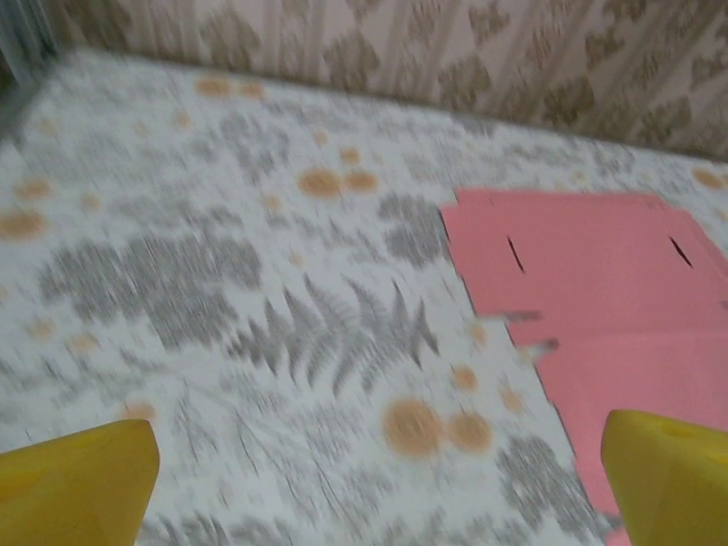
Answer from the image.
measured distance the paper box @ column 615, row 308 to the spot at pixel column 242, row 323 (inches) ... 13
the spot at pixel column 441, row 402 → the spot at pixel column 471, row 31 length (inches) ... 16
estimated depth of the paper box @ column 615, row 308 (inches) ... 16
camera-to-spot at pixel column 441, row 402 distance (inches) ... 12
